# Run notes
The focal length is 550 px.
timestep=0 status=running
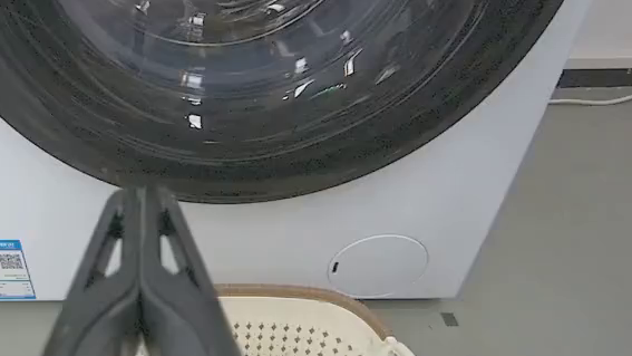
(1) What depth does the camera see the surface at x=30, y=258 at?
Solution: roughly 57.7 cm
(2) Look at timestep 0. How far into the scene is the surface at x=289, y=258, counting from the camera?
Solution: roughly 65.1 cm
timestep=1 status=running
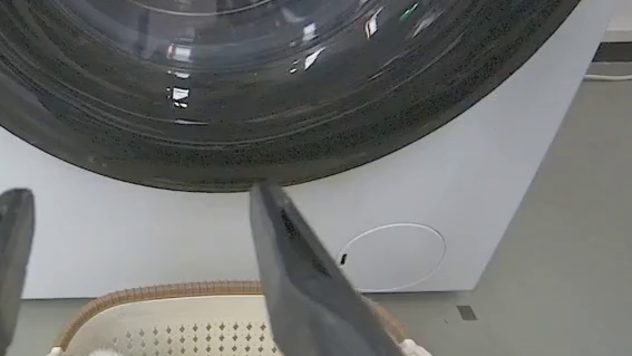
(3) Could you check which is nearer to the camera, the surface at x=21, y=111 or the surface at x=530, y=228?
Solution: the surface at x=21, y=111
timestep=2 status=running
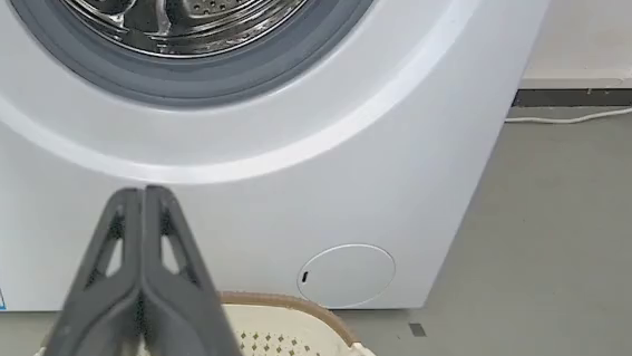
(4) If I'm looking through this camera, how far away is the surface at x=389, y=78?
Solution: roughly 54.7 cm
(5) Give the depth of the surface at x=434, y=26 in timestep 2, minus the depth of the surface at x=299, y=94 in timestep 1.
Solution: 10.0 cm
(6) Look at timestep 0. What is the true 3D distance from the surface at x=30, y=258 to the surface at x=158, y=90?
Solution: roughly 27.5 cm
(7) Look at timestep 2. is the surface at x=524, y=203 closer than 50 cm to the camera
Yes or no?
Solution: no
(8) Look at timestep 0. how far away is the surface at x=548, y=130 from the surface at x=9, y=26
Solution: roughly 99.2 cm
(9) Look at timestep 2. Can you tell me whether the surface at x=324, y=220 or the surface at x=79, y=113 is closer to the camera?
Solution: the surface at x=79, y=113
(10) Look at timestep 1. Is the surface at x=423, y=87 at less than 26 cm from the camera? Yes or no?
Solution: no
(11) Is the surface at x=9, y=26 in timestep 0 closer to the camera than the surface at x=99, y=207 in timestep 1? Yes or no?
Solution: yes
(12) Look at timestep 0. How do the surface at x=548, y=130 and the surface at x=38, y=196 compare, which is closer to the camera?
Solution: the surface at x=38, y=196
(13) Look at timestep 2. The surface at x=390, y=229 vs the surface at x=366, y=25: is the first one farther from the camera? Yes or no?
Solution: yes
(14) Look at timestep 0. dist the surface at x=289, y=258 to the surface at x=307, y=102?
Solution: roughly 23.0 cm
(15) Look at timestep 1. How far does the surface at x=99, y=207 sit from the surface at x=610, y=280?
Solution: roughly 63.2 cm
